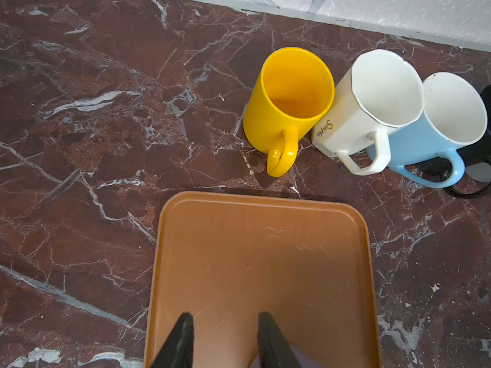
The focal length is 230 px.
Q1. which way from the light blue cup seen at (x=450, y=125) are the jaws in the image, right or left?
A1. left

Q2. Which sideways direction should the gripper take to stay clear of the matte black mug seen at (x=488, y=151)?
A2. left

